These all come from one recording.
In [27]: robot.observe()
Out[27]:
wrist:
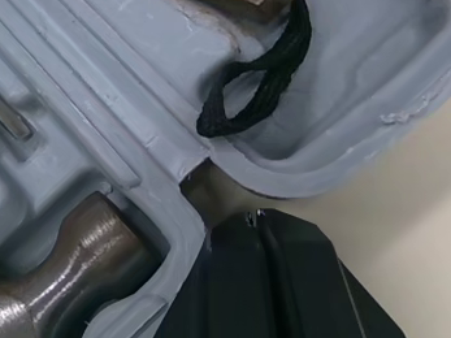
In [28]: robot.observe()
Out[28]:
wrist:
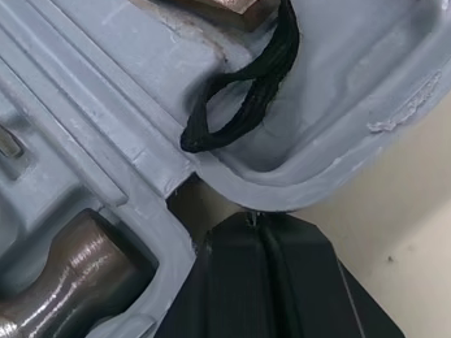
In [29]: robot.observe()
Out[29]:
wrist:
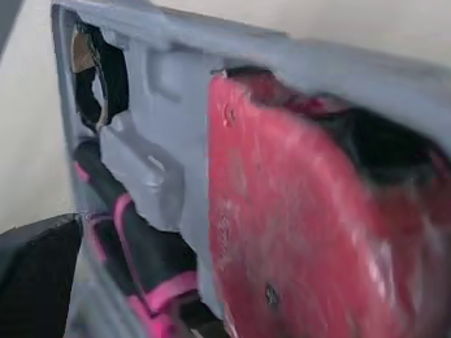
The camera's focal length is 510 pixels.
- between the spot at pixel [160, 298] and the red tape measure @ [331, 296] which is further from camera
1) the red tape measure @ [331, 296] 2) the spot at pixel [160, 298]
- 2) the spot at pixel [160, 298]
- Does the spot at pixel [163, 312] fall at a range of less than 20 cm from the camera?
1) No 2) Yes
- 2) Yes
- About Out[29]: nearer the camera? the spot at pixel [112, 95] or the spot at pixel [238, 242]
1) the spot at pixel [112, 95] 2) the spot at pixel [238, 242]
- 2) the spot at pixel [238, 242]
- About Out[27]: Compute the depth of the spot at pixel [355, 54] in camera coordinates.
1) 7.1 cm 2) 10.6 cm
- 2) 10.6 cm
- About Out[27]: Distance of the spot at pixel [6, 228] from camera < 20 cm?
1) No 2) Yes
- 2) Yes
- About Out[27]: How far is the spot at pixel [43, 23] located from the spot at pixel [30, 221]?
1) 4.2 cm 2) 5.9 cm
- 1) 4.2 cm
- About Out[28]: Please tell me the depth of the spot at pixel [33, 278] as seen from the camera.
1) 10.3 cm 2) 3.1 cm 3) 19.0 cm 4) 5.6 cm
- 1) 10.3 cm
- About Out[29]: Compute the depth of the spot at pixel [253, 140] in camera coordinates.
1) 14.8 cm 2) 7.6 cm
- 2) 7.6 cm
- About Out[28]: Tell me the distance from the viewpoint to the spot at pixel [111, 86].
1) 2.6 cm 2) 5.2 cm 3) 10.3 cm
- 3) 10.3 cm
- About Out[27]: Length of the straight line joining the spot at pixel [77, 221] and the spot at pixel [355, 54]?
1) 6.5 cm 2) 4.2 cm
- 1) 6.5 cm
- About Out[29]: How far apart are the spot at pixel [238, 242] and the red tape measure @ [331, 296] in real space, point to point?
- 2.7 cm
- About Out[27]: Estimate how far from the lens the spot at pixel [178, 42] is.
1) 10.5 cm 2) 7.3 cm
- 1) 10.5 cm
